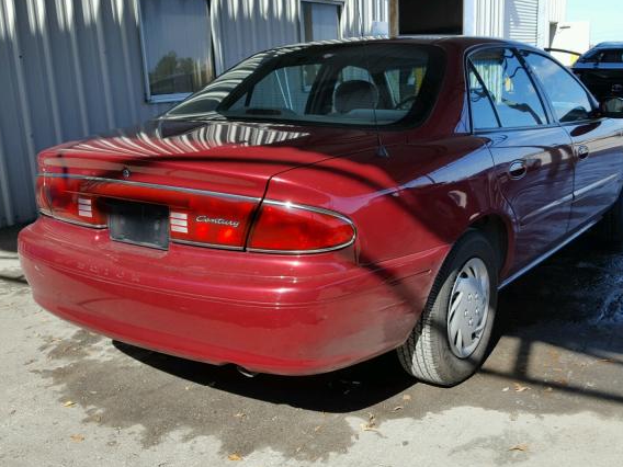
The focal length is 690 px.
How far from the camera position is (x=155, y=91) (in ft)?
25.2

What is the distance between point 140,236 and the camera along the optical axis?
2.77 metres

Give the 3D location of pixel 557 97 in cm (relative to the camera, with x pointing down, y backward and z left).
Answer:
(-87, -441, -157)

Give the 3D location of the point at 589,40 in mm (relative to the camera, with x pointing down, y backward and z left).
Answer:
(-8053, -28664, -11565)

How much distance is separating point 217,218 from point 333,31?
8455 millimetres

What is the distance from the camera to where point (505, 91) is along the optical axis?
3.77 m

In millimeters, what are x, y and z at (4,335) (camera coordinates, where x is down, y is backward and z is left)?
(593, -4006, 1772)

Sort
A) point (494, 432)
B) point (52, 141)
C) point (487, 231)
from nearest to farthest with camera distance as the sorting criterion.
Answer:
point (494, 432) → point (487, 231) → point (52, 141)

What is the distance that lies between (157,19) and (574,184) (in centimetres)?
519

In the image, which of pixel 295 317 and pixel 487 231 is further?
pixel 487 231

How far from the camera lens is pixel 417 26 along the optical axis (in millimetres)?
18739

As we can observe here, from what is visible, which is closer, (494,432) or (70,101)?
(494,432)

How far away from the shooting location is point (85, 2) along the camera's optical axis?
677cm

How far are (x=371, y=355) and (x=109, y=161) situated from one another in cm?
132

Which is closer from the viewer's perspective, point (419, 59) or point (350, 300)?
point (350, 300)

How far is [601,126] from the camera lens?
15.6ft

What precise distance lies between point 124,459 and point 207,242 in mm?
937

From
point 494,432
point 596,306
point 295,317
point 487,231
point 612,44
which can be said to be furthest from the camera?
point 612,44

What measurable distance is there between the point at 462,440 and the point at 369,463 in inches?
16.7

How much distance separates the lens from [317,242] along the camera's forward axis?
2.43 metres

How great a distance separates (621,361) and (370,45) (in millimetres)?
2113

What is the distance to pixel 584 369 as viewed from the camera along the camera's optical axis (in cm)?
344

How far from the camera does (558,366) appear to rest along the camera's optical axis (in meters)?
3.48
